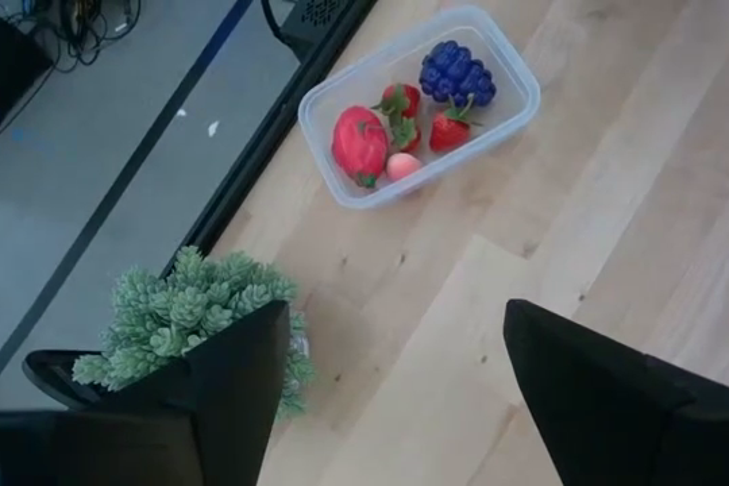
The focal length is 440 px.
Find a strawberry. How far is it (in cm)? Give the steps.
Position in the image: (452, 127)
Opposite edges: (432, 122), (469, 124)
Size in the image = √((469 − 432)² + (124 − 122)²) = 37 px
Real size ≈ 3.0 cm
Depth = focal length × real size / size in the image = 440 × 3.0 / 37 = 35.7 cm
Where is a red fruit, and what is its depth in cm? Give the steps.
Position in the image: (359, 147)
Opposite edges: (356, 183), (364, 108)
Size in the image = √((364 − 356)² + (183 − 108)²) = 75 px
Real size ≈ 6.3 cm
Depth = focal length × real size / size in the image = 440 × 6.3 / 75 = 37.0 cm
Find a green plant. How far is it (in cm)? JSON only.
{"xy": [178, 308], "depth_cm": 25.9}
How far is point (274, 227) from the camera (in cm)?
40.8
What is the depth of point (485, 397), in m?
0.321
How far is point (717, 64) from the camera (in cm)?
33.0
